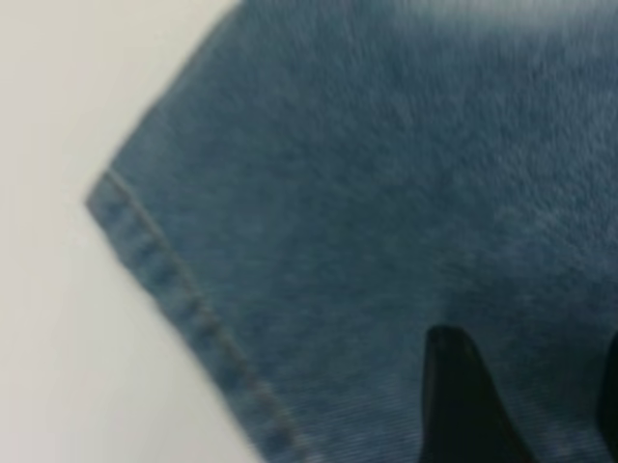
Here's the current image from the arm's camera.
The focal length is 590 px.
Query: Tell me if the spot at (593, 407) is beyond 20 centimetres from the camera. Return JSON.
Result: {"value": false}
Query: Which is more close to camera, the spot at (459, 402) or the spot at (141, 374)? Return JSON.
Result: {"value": "spot at (459, 402)"}
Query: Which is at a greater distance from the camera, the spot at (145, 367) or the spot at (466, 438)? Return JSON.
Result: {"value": "spot at (145, 367)"}
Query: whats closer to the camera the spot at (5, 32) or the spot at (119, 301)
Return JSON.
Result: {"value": "spot at (119, 301)"}
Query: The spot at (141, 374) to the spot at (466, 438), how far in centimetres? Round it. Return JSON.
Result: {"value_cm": 13}
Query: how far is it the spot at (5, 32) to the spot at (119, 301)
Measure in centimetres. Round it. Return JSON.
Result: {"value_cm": 12}
